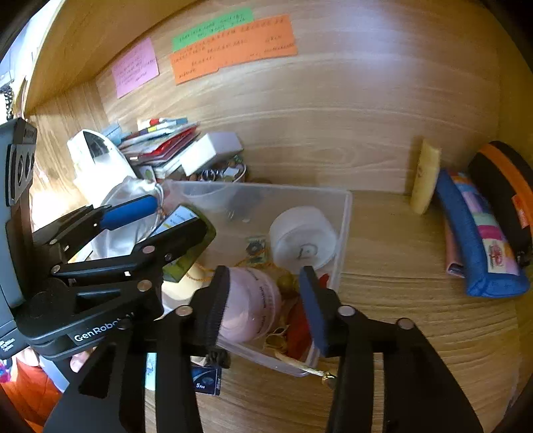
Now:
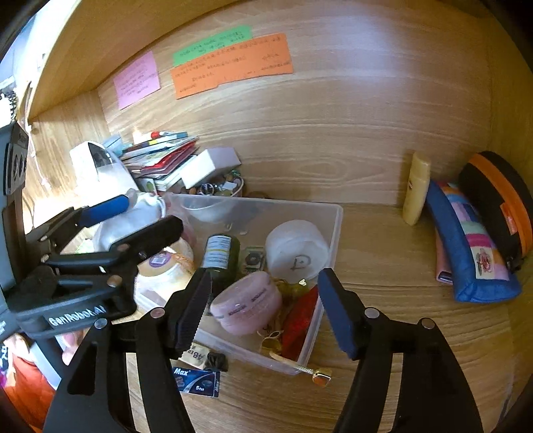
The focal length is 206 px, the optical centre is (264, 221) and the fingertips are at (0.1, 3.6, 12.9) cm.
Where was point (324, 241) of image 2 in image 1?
[332, 229]
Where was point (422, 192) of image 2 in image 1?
[432, 180]
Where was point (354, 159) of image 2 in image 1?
[362, 145]
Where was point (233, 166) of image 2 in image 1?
[235, 151]
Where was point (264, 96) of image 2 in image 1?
[267, 79]
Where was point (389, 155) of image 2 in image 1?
[398, 141]
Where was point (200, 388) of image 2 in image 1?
[200, 386]
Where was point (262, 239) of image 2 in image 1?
[266, 227]
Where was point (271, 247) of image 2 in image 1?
[276, 236]
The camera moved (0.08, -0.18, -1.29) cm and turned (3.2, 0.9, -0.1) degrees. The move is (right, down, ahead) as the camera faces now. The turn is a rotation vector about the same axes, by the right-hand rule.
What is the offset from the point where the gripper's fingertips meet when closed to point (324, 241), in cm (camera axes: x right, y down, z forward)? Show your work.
Same point in image 1: (332, 229)
Lens distortion: small
With the camera's turn undone = (332, 229) rotated by (-3.2, -0.9, 0.1) degrees = (329, 241)
Parallax in x = 329 - 324 = 5 px, too small to triangulate
Estimated depth ≈ 19.4 cm
Right of the camera ≈ 5.9 cm
Down from the camera ≈ 2.0 cm
Offset = (right, down, depth) - fingertips = (5.9, 2.0, 19.4) - (0.1, 3.6, 12.9) = (5.8, -1.6, 6.5) cm
Between the fingers? no
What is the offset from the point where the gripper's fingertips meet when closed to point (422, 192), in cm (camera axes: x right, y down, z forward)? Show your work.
Same point in image 1: (432, 180)
Lens distortion: too large to triangulate
Estimated depth ≈ 20.8 cm
Right of the camera ≈ 20.6 cm
Down from the camera ≈ -3.8 cm
Offset = (right, down, depth) - fingertips = (20.6, -3.8, 20.8) - (0.1, 3.6, 12.9) = (20.5, -7.4, 7.9) cm
Between the fingers? no
